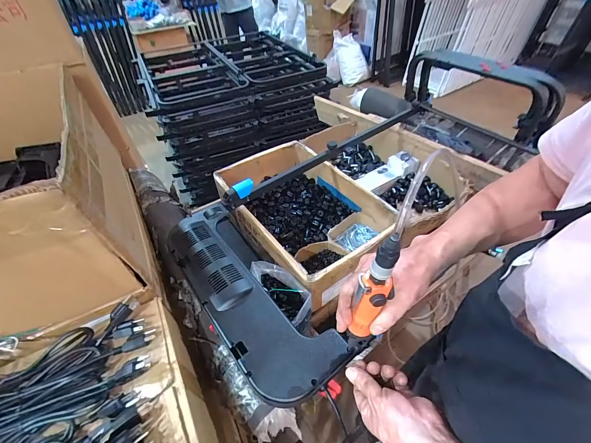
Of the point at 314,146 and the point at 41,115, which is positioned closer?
the point at 41,115

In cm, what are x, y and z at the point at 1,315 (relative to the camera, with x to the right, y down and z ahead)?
(-45.4, 14.5, 44.2)

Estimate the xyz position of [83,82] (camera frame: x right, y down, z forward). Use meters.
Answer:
(-0.584, -0.383, 0.788)

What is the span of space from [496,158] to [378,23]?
189.3 centimetres

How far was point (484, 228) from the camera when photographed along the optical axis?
403 mm

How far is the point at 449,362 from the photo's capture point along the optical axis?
39.7cm

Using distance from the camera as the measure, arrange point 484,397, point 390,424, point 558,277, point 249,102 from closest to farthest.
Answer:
point 558,277, point 484,397, point 390,424, point 249,102

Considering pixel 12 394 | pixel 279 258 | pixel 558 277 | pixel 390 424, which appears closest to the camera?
pixel 558 277

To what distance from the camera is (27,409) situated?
428 millimetres

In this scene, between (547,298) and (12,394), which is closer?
(547,298)

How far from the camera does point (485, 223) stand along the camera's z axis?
0.405 metres

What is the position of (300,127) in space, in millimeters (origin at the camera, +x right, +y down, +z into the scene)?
(35, -606, 1834)

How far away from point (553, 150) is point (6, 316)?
31.85 inches

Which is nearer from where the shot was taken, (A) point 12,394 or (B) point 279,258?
(A) point 12,394

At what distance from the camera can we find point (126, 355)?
1.632ft

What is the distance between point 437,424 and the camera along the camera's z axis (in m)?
0.365

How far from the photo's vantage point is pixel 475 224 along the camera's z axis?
40.6 cm

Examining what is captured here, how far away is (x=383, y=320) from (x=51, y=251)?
0.478 m

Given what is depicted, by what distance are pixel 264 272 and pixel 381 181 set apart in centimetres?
60.9

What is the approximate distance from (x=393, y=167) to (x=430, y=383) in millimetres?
736

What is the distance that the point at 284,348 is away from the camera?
1.656ft

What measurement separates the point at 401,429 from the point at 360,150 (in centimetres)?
103.5

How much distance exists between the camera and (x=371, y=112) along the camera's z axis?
1289 millimetres
